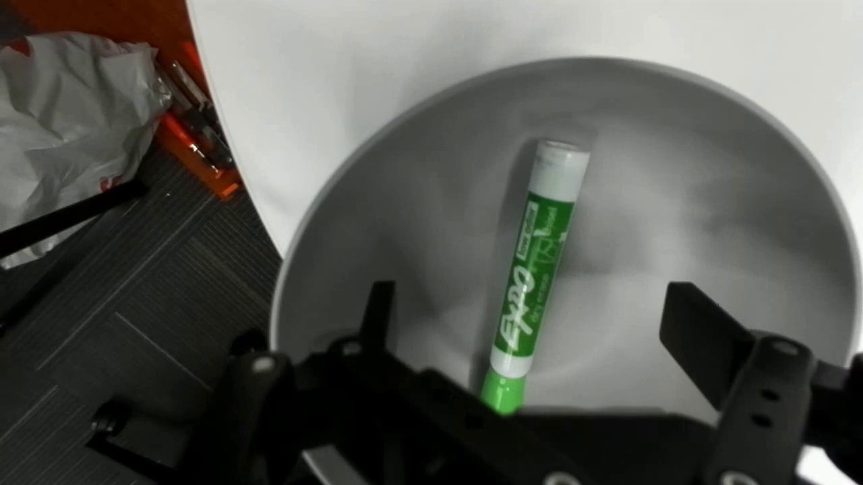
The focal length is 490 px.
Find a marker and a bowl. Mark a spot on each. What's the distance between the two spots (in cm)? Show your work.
Marker: pixel (534, 276), depth ≈ 17.8 cm
Bowl: pixel (418, 223), depth ≈ 18.0 cm
Gap in the image plane ≈ 4.6 cm
Depth gap = 18.0 - 17.8 = 0.2 cm
Distance = √(gap in the image plane² + depth gap²) = √(4.6² + 0.2²) = 4.6 cm
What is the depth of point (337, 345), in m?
0.115
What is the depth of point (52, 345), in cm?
108.0
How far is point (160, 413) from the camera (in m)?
1.140
